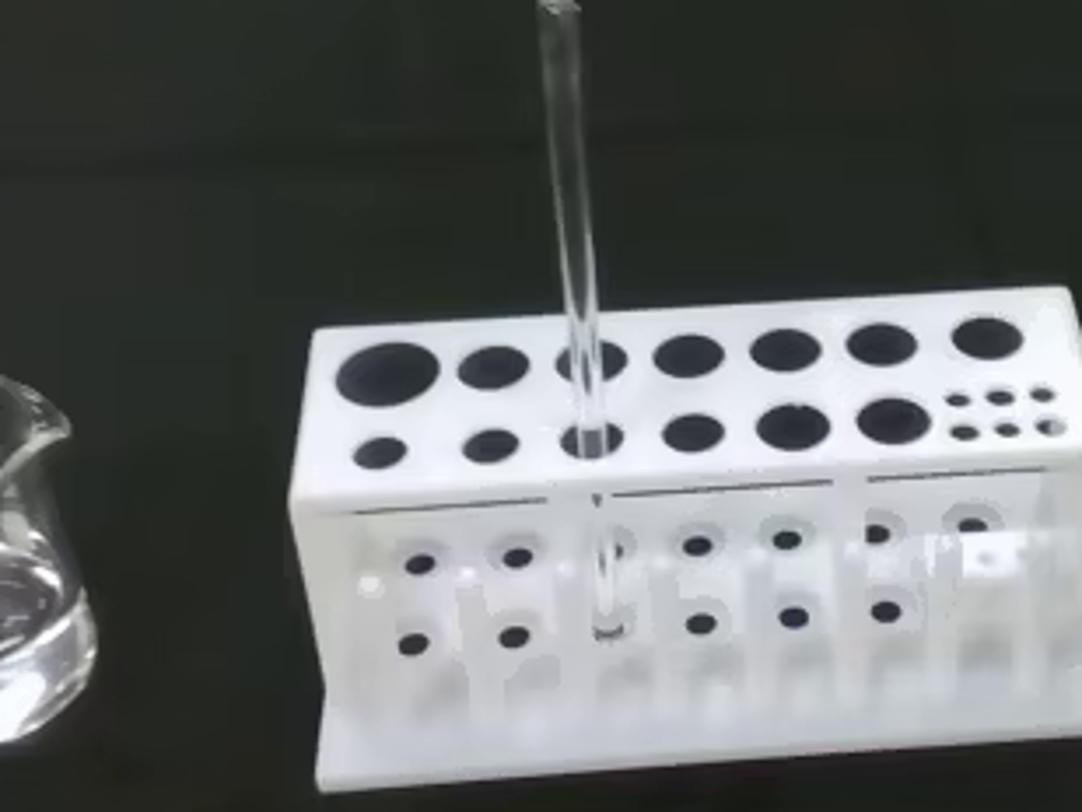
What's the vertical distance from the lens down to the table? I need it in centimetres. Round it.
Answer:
51
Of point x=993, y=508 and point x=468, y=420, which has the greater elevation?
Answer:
point x=468, y=420
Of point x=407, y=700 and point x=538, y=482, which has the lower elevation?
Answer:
point x=407, y=700
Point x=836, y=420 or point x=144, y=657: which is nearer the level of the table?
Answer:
point x=144, y=657
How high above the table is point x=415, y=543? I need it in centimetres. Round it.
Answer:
7
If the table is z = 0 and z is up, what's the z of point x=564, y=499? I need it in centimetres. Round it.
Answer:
8
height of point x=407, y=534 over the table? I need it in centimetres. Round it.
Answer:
7
